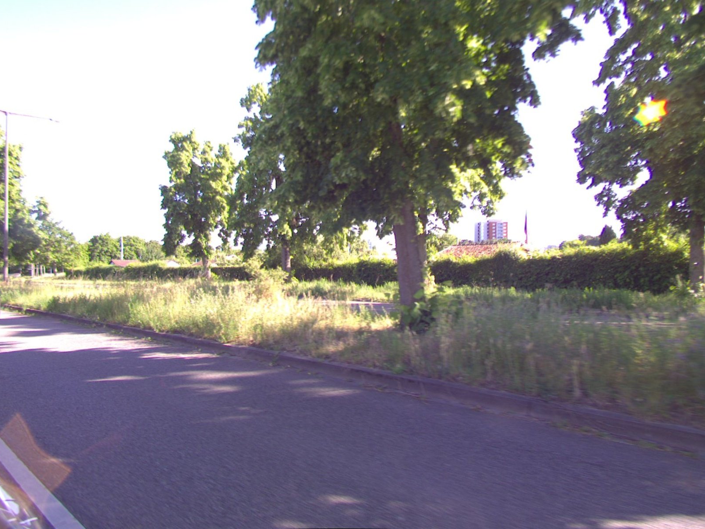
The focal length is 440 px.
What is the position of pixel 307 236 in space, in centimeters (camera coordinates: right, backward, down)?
(-322, -3112, -194)

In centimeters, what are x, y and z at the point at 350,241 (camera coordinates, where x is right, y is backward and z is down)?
(-14, -3355, -168)

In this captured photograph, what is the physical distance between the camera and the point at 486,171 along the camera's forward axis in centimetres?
841

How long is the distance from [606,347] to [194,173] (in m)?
39.2

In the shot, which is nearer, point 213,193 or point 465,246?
point 465,246

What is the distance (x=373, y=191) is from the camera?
732 cm

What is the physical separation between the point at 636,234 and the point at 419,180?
18474 mm

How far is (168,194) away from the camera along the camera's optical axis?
124 ft

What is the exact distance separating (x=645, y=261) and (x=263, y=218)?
23.9m

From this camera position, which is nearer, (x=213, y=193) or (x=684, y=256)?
(x=684, y=256)

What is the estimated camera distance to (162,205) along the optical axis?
130 feet

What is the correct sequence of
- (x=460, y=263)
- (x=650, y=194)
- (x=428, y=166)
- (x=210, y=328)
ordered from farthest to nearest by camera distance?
(x=460, y=263) > (x=650, y=194) > (x=210, y=328) > (x=428, y=166)

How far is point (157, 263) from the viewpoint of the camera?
191 feet

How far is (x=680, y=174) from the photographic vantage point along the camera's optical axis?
1628cm

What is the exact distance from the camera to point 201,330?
8.97 m

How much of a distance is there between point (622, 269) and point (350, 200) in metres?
18.8

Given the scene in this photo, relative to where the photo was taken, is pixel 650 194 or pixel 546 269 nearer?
pixel 650 194

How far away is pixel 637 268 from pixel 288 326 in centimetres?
1910

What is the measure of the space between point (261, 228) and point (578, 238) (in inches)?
1075

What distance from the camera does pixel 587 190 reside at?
19651 millimetres

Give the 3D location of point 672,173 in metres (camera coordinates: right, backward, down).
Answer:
(11.55, -16.18, -3.20)

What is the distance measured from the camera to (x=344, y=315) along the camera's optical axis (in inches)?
374

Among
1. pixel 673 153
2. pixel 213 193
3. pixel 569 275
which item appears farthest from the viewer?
pixel 213 193
